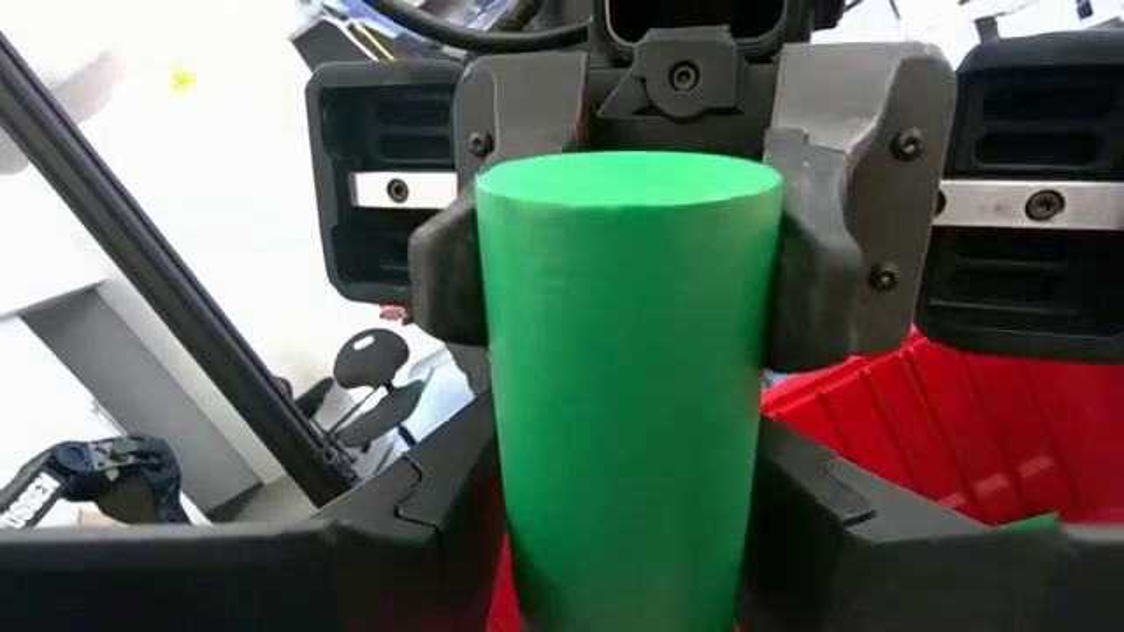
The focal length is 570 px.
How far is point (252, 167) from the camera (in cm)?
344.6
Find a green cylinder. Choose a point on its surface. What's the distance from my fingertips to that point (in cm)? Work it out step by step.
Where the fingertips would meet: pixel (615, 408), depth ≈ 10.9 cm
Green cylinder: pixel (629, 234), depth ≈ 5.4 cm
Forward = object depth − fingertip depth = 5.4 − 10.9 = -5.5 cm
Right of the fingertips ≈ -0.4 cm
Down from the fingertips ≈ -2.6 cm
Distance = √(forward² + right² + down²) = √((-5.5)² + (-0.4)² + (-2.6)²) = 6.1 cm
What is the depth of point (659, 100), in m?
0.13
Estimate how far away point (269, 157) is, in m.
3.46
